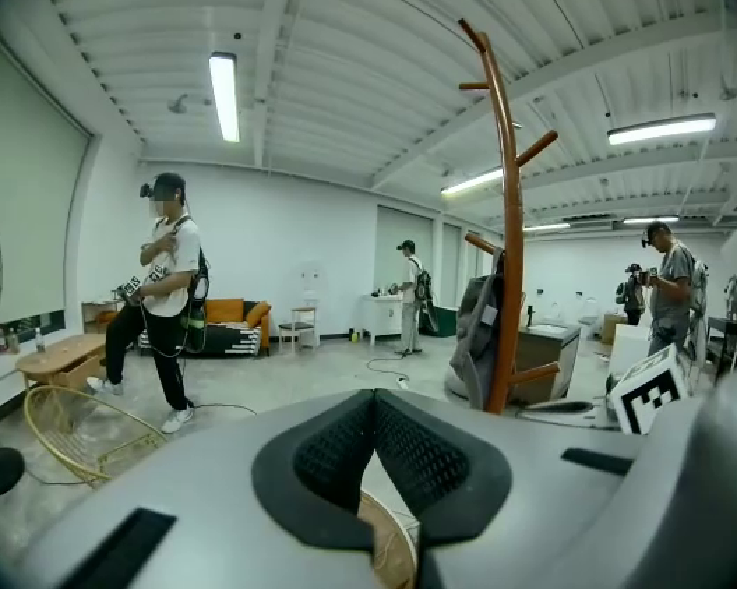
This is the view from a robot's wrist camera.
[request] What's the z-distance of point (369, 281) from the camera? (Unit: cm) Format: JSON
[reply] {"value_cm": 467}
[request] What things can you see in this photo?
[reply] There are several people wearing caps and backpacks, a wooden coat stand, a sofa with orange cushions, a wooden table, a chair, a cube with a black-and-white marker, and ceiling lights.
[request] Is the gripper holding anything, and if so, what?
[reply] Nothing that can be seen.
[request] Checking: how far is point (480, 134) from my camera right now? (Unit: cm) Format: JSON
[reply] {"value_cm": 242}
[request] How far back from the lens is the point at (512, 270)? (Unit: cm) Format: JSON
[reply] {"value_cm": 33}
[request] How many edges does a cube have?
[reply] A cube has twelve edges.
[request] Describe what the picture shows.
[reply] A wide-angle view across a large white room where several people with backpacks and head-worn gear stand among furniture, with a gray device in the foreground.
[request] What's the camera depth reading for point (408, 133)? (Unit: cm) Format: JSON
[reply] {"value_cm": 271}
